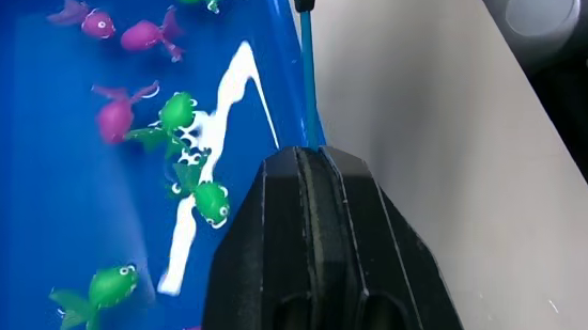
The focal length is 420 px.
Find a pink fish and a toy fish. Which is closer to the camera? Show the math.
Pink fish: at (95, 22), depth ~ 23.9 cm
Toy fish: at (112, 284), depth ~ 18.9 cm
Compare the depths: 18.9 < 23.9
Answer: toy fish
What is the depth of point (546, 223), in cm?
23.3
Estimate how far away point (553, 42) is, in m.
0.382
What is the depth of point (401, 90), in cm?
26.7
